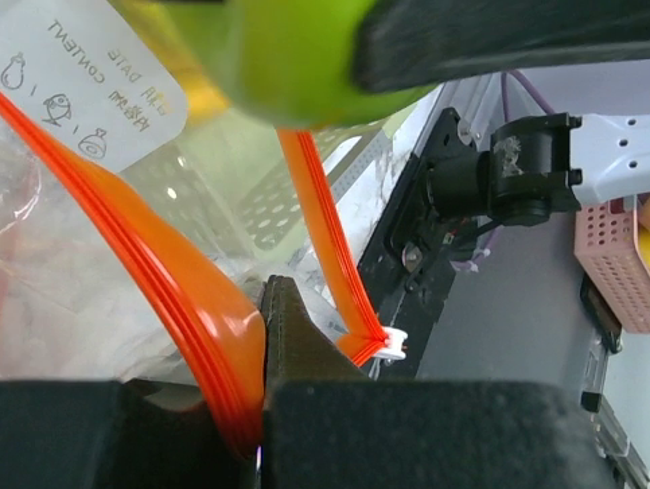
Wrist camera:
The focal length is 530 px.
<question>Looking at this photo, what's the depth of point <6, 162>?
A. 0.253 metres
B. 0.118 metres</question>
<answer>A.</answer>
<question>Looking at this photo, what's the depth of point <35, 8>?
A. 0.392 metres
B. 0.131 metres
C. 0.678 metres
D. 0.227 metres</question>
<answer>D.</answer>
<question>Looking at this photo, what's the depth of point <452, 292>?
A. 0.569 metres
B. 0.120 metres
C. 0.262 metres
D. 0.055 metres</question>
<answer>A.</answer>
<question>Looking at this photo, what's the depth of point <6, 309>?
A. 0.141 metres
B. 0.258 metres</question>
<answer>B.</answer>
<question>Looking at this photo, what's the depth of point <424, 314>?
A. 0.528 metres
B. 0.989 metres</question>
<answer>A.</answer>
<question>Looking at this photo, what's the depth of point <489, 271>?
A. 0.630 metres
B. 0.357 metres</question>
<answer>A.</answer>
